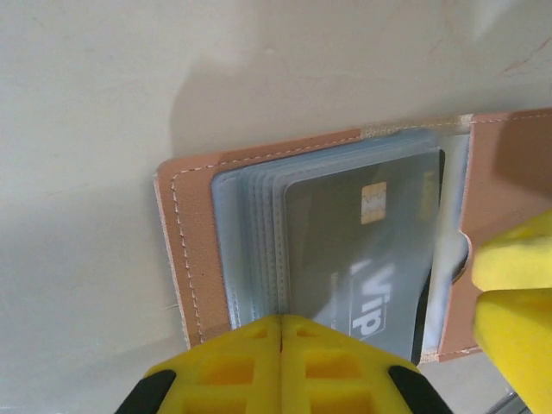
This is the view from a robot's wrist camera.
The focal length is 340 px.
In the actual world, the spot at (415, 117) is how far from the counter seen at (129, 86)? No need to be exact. Approximately 9 centimeters.
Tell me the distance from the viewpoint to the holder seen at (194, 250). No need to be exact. Estimated at 8 centimeters.
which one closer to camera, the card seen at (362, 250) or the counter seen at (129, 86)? The counter is closer.
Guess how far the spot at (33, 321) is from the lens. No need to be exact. Its depth is about 8 centimeters.
